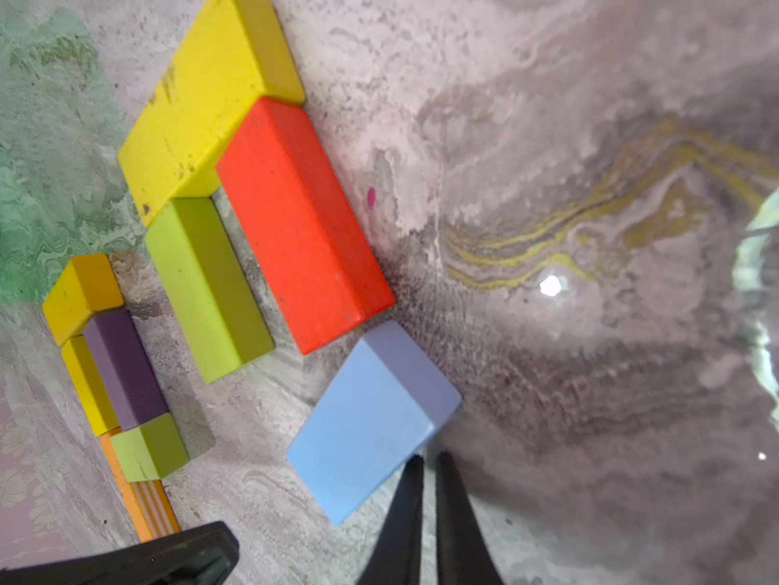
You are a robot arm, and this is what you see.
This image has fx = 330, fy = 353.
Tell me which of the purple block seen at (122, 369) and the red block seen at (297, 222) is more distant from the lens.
purple block

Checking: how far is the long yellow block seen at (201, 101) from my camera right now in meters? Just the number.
0.095

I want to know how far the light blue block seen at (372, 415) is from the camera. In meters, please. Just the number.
0.086

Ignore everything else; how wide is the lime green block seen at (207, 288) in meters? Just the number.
0.032

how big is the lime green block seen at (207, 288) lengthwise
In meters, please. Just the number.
0.060

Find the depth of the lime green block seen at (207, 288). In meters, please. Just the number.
0.115

